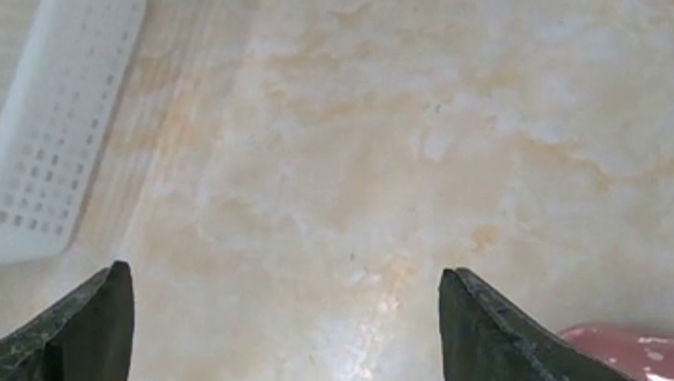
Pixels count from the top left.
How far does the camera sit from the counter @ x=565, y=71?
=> approximately 39.8 centimeters
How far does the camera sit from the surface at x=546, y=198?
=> approximately 38.8 centimeters
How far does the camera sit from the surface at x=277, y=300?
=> approximately 45.2 centimeters
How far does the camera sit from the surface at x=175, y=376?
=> approximately 47.5 centimeters
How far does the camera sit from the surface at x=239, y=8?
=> approximately 52.0 centimeters
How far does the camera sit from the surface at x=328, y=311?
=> approximately 43.3 centimeters
